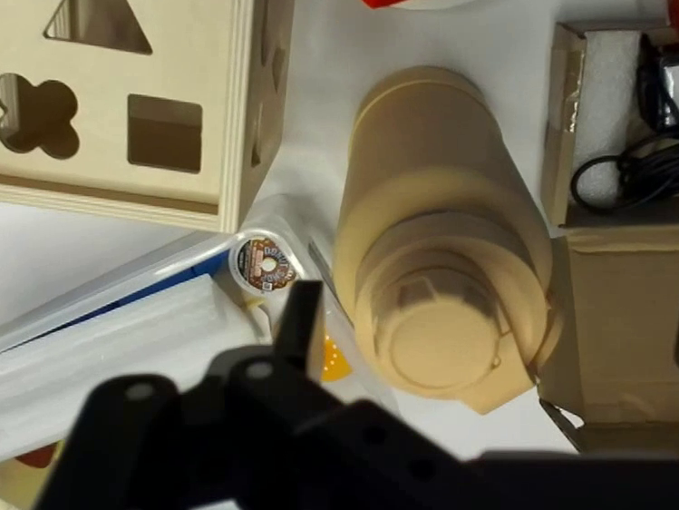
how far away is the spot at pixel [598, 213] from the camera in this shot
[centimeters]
43.9
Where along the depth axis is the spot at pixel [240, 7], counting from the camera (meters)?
0.287
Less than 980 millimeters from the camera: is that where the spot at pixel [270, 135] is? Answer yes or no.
yes
